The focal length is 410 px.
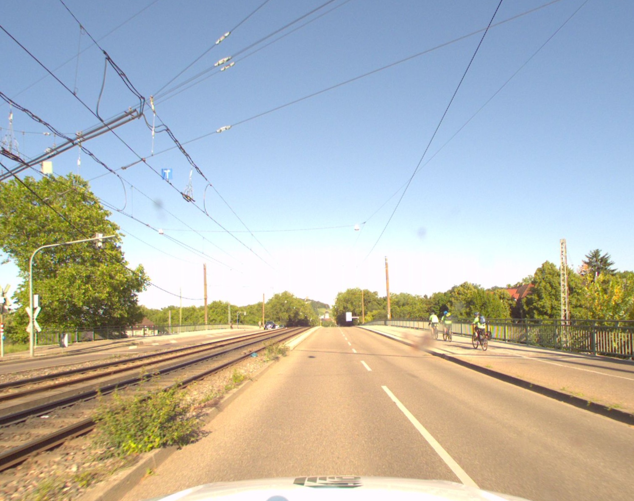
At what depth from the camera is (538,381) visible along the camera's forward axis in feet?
29.0

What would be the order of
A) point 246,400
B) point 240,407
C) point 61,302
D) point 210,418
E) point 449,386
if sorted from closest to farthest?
point 210,418 < point 240,407 < point 246,400 < point 449,386 < point 61,302

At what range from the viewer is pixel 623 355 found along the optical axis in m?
12.9

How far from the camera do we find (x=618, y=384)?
26.7 ft

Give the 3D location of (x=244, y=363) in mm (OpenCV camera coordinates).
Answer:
(-2607, 4003, 14290)

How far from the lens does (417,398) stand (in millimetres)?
7789

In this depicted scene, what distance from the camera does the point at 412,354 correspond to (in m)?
17.5

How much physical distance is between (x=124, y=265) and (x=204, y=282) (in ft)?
115

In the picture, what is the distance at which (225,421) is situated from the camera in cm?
605

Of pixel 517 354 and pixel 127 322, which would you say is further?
pixel 127 322

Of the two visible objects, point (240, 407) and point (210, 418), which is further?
point (240, 407)

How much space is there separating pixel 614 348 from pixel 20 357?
89.1ft

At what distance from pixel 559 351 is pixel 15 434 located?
53.4 feet

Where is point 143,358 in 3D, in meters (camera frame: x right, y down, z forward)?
(-7.40, 4.56, 17.08)

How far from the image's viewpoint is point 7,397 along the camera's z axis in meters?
8.10

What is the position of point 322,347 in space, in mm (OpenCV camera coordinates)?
(302, 5387, 22556)

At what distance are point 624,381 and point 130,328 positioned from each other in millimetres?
42166

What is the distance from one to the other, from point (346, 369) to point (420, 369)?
2307 millimetres

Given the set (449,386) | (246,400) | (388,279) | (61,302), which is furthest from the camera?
(388,279)

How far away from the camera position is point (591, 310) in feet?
48.3

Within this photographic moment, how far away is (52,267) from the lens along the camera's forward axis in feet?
110

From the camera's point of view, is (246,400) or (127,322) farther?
(127,322)

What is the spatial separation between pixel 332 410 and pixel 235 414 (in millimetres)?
1667
